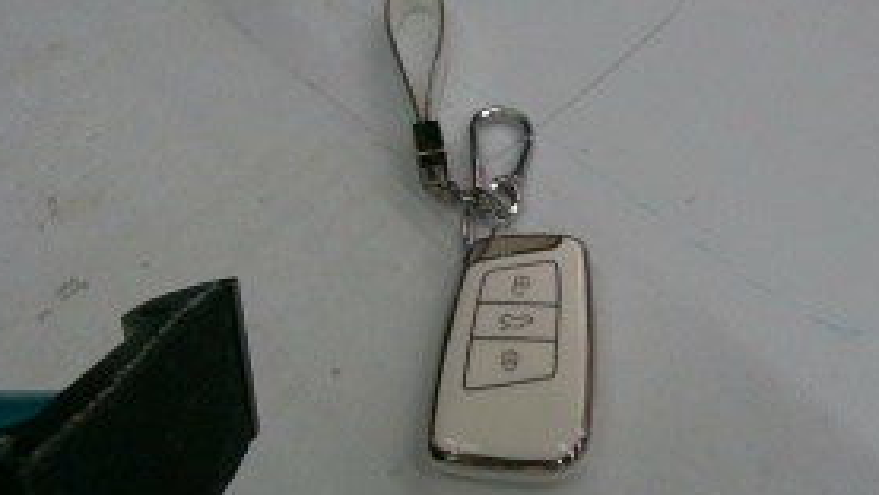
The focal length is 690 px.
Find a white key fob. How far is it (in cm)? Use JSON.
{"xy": [512, 410], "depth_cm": 16.2}
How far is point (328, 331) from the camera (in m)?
0.190
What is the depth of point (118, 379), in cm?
6.7
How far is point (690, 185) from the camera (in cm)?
22.0
